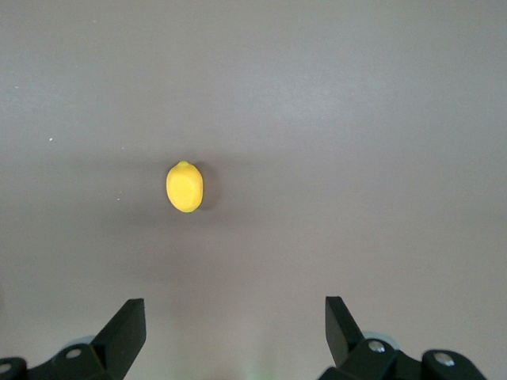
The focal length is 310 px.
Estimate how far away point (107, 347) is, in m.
0.113
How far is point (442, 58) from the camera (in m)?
0.520
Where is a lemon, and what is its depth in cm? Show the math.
Location: (184, 186)
Opposite edges: (184, 161), (184, 212)
Size in the image = 212 − 161 = 51 px
Real size ≈ 8.9 cm
Depth = focal length × real size / size in the image = 310 × 8.9 / 51 = 54.1 cm
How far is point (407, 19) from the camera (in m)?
0.508
